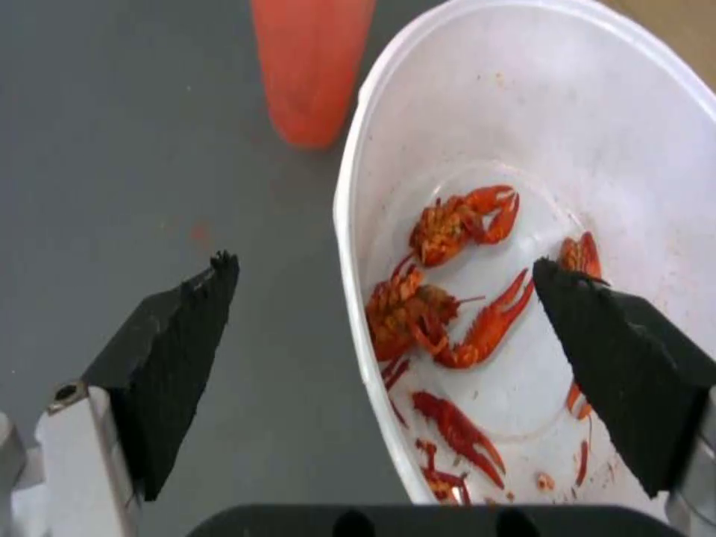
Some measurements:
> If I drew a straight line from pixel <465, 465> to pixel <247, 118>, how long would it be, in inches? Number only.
9
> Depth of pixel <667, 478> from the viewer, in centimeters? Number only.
8
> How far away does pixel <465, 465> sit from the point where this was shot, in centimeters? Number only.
21
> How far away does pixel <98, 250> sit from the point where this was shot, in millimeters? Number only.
211
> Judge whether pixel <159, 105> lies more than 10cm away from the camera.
yes
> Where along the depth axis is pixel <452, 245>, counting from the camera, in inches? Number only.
9
